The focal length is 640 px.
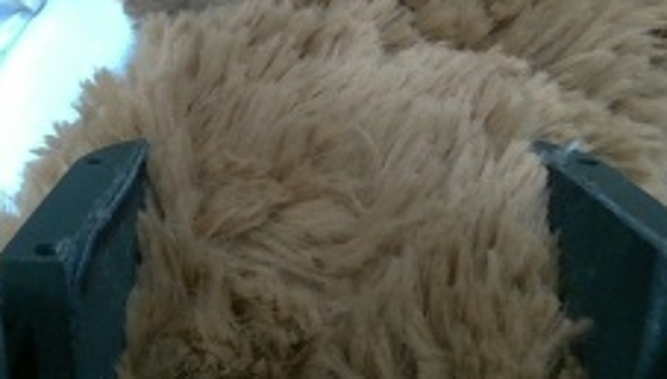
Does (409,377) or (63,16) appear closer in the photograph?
(409,377)

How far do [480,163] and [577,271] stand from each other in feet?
0.060

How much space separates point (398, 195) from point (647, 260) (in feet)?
0.099

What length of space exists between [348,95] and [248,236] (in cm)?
2.6

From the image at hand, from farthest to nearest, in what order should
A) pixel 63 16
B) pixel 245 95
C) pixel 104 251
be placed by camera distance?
pixel 63 16
pixel 245 95
pixel 104 251

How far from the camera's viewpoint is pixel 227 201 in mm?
87

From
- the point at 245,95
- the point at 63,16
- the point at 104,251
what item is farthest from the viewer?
the point at 63,16

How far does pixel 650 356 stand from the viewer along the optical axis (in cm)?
7.2

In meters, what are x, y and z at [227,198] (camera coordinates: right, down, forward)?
(-0.015, 0.001, 0.088)

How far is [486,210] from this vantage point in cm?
8.6

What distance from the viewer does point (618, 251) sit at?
2.99 inches

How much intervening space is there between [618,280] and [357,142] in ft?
0.120

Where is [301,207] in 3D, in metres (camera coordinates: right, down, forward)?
(-0.005, 0.002, 0.088)

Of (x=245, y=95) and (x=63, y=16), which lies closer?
(x=245, y=95)

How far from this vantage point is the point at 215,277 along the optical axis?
3.28 inches

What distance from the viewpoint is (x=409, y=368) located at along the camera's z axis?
0.081 metres

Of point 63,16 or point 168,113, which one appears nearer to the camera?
point 168,113

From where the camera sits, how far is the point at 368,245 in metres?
0.085

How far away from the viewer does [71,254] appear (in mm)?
64

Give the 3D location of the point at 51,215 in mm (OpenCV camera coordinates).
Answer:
(-31, 3, 69)

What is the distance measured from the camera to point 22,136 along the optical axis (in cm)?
22.2
